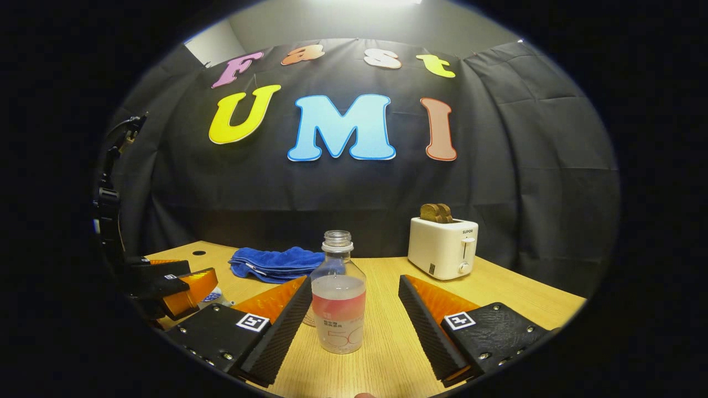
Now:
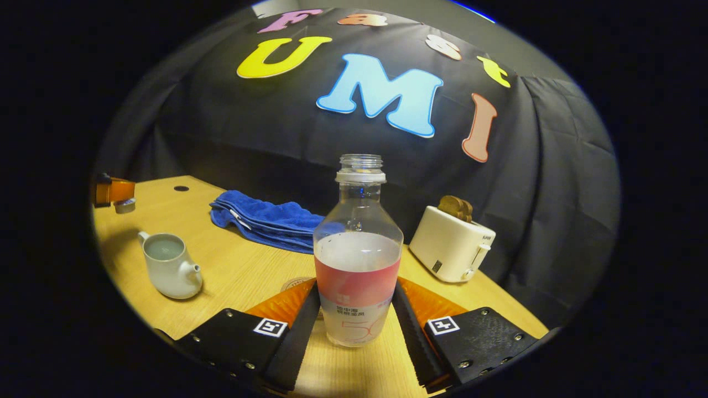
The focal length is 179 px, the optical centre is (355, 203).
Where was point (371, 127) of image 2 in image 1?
[339, 166]
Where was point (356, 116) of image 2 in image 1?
[324, 159]
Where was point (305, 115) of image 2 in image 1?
[282, 169]
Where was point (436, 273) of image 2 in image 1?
[433, 274]
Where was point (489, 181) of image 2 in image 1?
[466, 174]
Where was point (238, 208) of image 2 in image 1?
[252, 261]
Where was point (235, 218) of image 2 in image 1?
[251, 269]
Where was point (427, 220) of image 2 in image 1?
[414, 231]
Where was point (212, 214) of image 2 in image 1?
[232, 269]
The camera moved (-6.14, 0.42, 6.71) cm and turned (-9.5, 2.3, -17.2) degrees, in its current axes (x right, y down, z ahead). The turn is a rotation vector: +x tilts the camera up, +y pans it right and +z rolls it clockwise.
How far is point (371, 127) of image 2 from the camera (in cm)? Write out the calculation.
Same point in image 1: (339, 166)
Lens distortion: too large to triangulate
Depth: about 46.5 cm
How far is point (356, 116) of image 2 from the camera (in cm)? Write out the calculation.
Same point in image 1: (324, 159)
Lens distortion: too large to triangulate
Depth: about 45.7 cm
